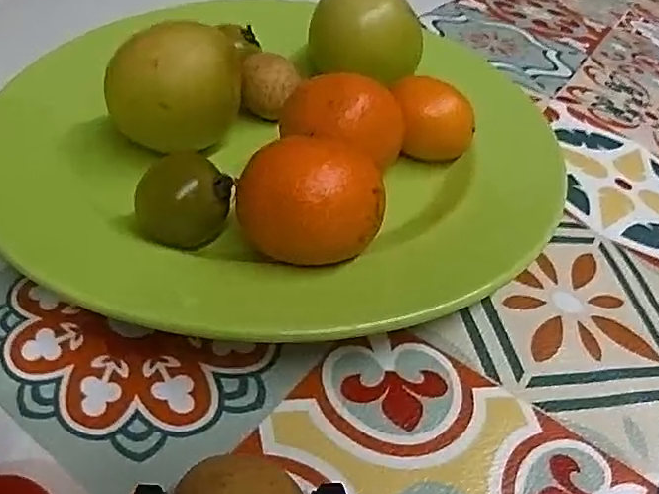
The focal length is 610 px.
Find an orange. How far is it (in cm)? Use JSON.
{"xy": [309, 198], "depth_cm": 15.2}
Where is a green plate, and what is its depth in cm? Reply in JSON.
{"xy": [50, 172], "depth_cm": 20.1}
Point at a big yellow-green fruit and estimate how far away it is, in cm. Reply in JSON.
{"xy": [171, 86], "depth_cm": 18.5}
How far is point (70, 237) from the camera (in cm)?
17.2
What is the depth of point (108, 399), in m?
0.16
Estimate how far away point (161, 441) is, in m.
0.15
